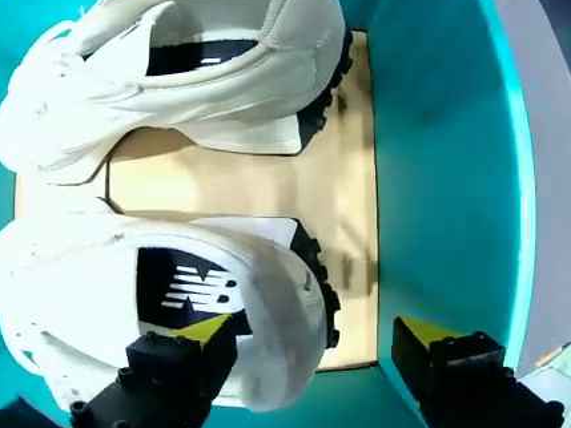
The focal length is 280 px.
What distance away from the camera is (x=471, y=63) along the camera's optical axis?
7.9 centimetres

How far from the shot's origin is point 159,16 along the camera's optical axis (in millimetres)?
103

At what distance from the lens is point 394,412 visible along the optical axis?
0.12 meters

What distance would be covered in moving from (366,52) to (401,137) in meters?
0.10

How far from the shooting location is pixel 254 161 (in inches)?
7.66

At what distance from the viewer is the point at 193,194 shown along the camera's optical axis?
0.640 feet

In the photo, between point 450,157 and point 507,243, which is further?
point 450,157

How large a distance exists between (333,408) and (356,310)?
0.08 metres

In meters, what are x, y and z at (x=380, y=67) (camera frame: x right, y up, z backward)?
(0.064, 0.105, -0.172)

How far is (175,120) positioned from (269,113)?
0.05m

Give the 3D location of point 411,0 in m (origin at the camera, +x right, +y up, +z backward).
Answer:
(0.065, 0.122, -0.113)

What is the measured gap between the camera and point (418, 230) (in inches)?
5.26

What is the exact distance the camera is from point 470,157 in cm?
8.9

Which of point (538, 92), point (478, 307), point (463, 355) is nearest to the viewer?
point (463, 355)

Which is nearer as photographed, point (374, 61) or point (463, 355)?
point (463, 355)

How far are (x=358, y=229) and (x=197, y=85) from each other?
5.55 inches

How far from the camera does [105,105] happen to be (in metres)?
0.11
